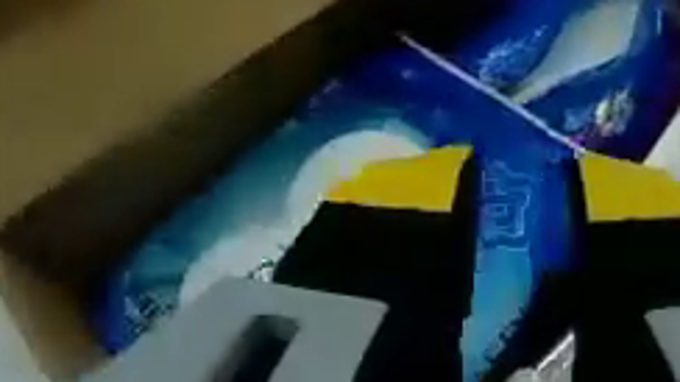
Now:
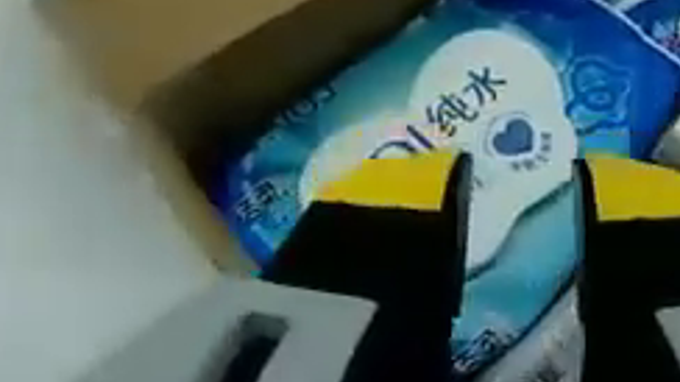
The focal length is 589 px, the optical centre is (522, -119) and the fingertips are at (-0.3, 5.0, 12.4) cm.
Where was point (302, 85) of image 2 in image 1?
[176, 193]
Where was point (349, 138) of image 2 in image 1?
[228, 247]
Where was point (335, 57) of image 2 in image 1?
[210, 161]
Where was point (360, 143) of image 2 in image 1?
[243, 251]
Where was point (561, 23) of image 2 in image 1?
[455, 119]
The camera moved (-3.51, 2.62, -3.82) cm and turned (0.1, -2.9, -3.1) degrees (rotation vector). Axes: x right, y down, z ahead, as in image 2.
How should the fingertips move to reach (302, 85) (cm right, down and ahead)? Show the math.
In image 1: (176, 193)
Lens distortion: too large to triangulate
Depth ~ 19.5 cm
Right of the camera ~ -8.0 cm
Down from the camera ~ 7.4 cm
Offset = (right, down, depth) - fingertips = (-8.0, 7.4, 19.5) - (-0.3, 5.0, 12.4) = (-7.7, 2.4, 7.1) cm
Between the fingers? no
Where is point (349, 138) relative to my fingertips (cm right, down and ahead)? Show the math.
In image 1: (228, 247)
Lens distortion: too large to triangulate
Depth ~ 19.1 cm
Right of the camera ~ -6.2 cm
Down from the camera ~ 9.2 cm
Offset = (right, down, depth) - fingertips = (-6.2, 9.2, 19.1) - (-0.3, 5.0, 12.4) = (-5.9, 4.2, 6.7) cm
Between the fingers? no
